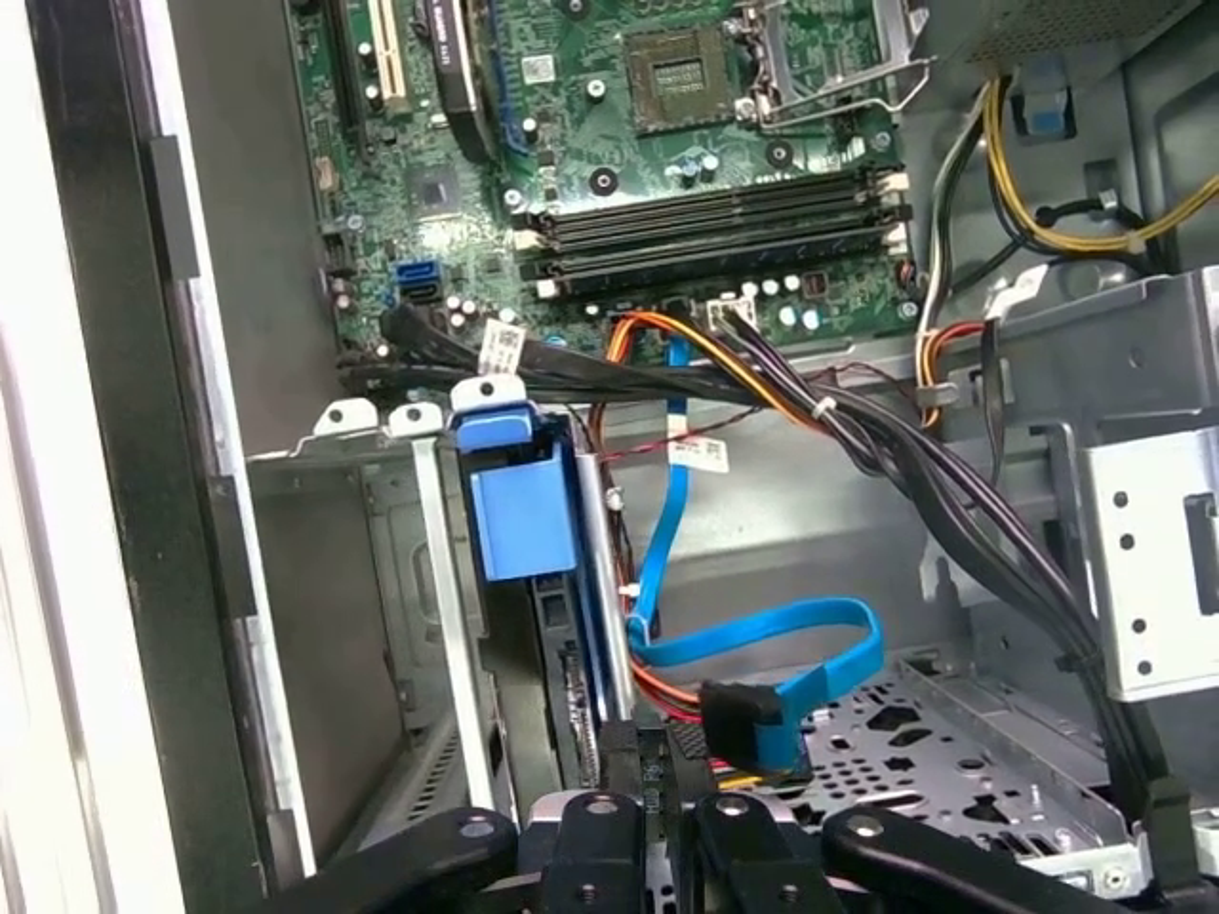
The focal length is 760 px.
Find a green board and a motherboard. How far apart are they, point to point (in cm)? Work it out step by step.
Green board: at (564, 61), depth ≈ 31.7 cm
Motherboard: at (547, 166), depth ≈ 31.7 cm
Offset across the image ≈ 4.5 cm
Depth offset = 31.7 - 31.7 = 0.0 cm
Distance = √(offset across the image² + depth offset²) = √(4.5² + 0.0²) = 4.5 cm
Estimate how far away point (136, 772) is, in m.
0.340
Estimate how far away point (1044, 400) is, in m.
0.247
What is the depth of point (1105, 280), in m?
0.299
